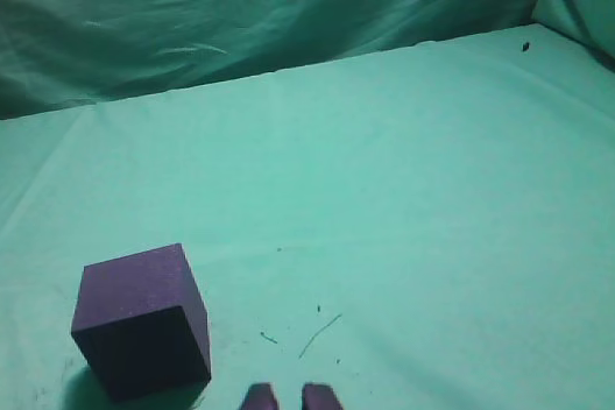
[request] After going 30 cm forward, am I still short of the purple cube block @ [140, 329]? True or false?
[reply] False
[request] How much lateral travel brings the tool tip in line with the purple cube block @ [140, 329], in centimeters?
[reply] left: 6.8
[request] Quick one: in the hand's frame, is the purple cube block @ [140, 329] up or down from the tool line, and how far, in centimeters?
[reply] down: 7.6
